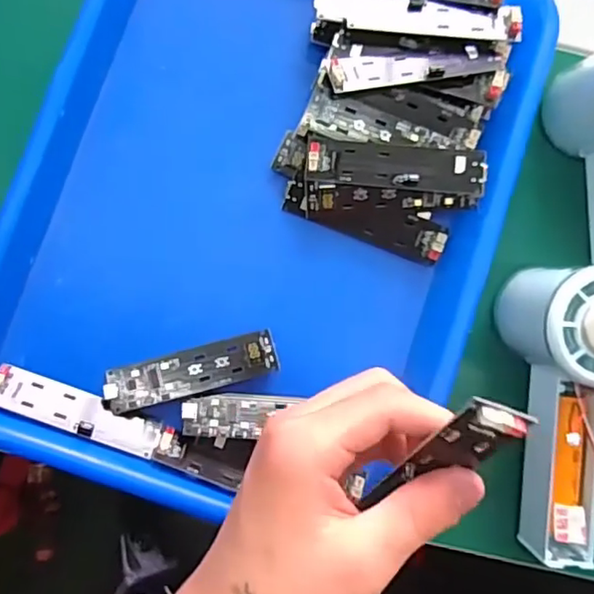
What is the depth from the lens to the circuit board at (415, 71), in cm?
30.7
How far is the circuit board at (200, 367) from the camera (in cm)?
30.7
